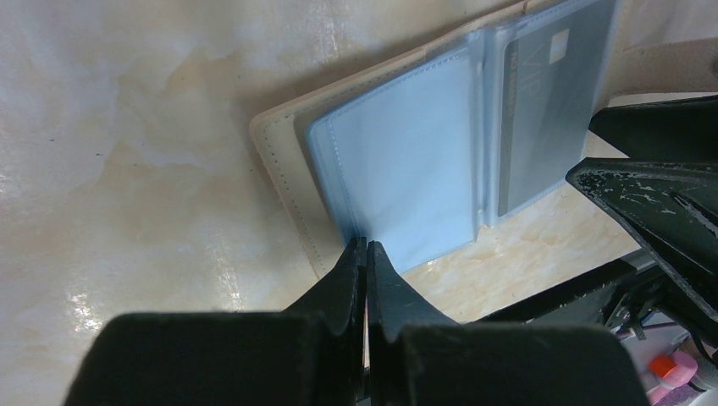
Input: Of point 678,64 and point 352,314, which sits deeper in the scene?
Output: point 678,64
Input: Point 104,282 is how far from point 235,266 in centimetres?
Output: around 4 cm
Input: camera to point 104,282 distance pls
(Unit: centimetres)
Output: around 12 cm
